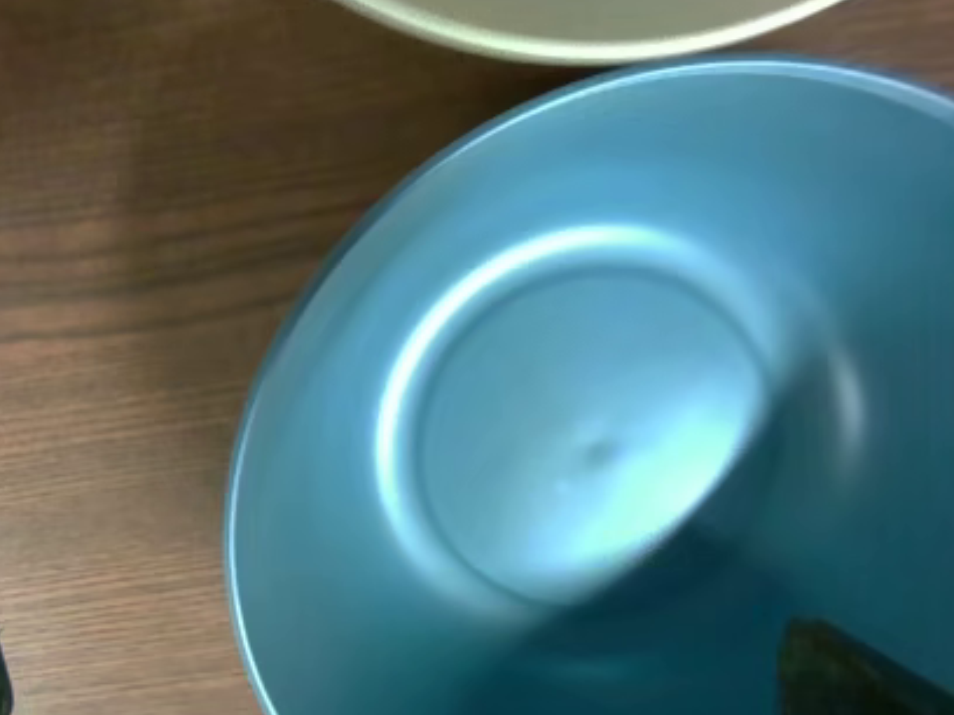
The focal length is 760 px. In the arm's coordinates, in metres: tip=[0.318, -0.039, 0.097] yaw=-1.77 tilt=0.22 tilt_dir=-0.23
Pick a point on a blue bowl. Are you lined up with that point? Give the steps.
Blue bowl: pixel (693, 386)
Where the gripper would land: (371, 448)
Error right in the picture ~ 0.083 m
Error up in the picture ~ 0.014 m
Picture right, in the arm's axes = (cos(yaw), sin(yaw)) = (cos(-1.77), sin(-1.77)) = (-0.198, -0.980)
Picture up, in the arm's axes = (-sin(yaw), cos(yaw)) = (0.980, -0.198)
Move = error right * picture right + error up * picture up = 0.083 * (-0.198, -0.980) + 0.014 * (0.980, -0.198) = (-0.003, -0.084) m
Goal = tip + move = (0.318, -0.039) + (-0.003, -0.084) = (0.315, -0.123) m
Distance to move = sqrt((-0.003)**2 + (-0.084)**2) = 0.084 m
Lined up (within 0.02 m)? 0.084 >= 0.02, so no
